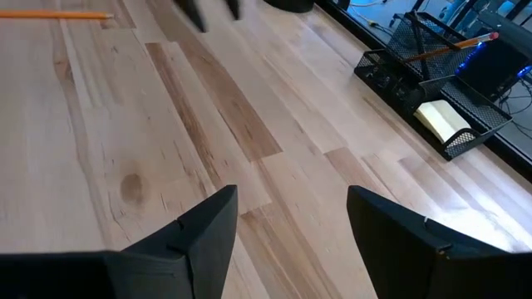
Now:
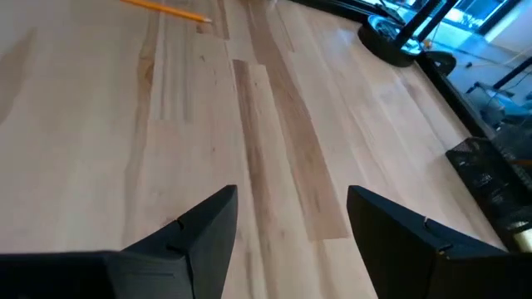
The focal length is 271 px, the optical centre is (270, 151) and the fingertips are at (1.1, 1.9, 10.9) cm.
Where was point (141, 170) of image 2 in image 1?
[90, 149]
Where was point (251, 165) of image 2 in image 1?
[185, 122]
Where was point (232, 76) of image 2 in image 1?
[148, 57]
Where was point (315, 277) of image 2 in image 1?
[260, 185]
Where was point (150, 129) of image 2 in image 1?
[85, 116]
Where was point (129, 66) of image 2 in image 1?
[47, 72]
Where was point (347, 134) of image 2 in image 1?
[264, 76]
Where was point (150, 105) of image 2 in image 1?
[79, 98]
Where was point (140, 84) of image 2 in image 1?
[62, 84]
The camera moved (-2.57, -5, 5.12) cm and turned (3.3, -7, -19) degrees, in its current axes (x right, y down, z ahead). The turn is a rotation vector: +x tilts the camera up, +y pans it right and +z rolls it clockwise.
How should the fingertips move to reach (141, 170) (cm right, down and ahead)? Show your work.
Match in image 1: (90, 149)
Lens distortion: small
With the camera's turn undone = (90, 149) rotated by (-3.3, 7, 19) degrees = (142, 115)
Disparity in y = 115 - 170 = -55 px
Pixels from centre = 115 - 151 = -36 px
Depth = (focal length × move down - pixels from centre × move ahead) / disparity = (271 × (-5) - (-36) × 5.12) / (-55) = (-1355 - (-184.32)) / (-55) = -1170.68 / (-55) = 21.3 cm
Right of the camera = (x - centre x) × depth / focal length = (141 - 270) × 21.3 / 271 = -10.1 cm
Down from the camera = (y - centre y) × depth / focal length = (170 - 151) × 21.3 / 271 = 1.5 cm
Offset = (right, down, depth) - fingertips = (-10.1, 1.5, 21.3) - (1.1, 1.9, 10.9) = (-11.2, -0.4, 10.4) cm
Would the fingertips close on that exact spot? no
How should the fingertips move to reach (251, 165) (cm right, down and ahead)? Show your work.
Match in image 1: (185, 122)
Lens distortion: small
With the camera's turn undone = (185, 122) rotated by (-3.3, 7, 19) degrees = (231, 118)
Disparity in y = 118 - 165 = -47 px
Pixels from centre = 118 - 151 = -33 px
Depth = (focal length × move down - pixels from centre × move ahead) / disparity = (271 × (-5) - (-33) × 5.12) / (-47) = (-1355 - (-168.96)) / (-47) = -1186.04 / (-47) = 25.2 cm
Right of the camera = (x - centre x) × depth / focal length = (251 - 270) × 25.2 / 271 = -1.8 cm
Down from the camera = (y - centre y) × depth / focal length = (165 - 151) × 25.2 / 271 = 1.3 cm
Offset = (right, down, depth) - fingertips = (-1.8, 1.3, 25.2) - (1.1, 1.9, 10.9) = (-2.9, -0.6, 14.3) cm
Would the fingertips close on that exact spot? no
